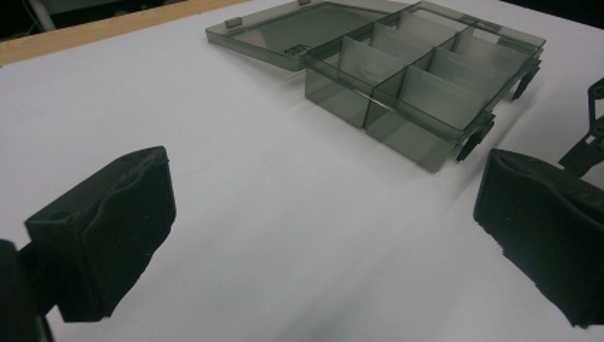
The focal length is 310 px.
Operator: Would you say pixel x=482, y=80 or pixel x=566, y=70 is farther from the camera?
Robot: pixel x=566, y=70
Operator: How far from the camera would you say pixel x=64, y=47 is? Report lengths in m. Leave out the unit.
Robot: 0.329
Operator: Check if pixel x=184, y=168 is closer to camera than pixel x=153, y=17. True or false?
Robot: true
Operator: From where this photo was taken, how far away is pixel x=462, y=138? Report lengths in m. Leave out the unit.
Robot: 0.191
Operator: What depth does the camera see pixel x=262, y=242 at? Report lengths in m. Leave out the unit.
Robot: 0.170
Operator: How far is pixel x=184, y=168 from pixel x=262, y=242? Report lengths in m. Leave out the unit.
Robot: 0.077
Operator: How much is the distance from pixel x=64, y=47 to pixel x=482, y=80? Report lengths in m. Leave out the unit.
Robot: 0.413
